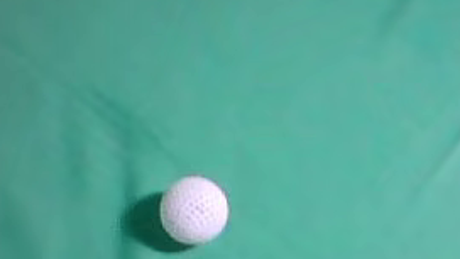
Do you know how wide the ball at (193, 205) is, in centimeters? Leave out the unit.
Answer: 3.8
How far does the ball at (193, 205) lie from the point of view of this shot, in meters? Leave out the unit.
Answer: 0.478
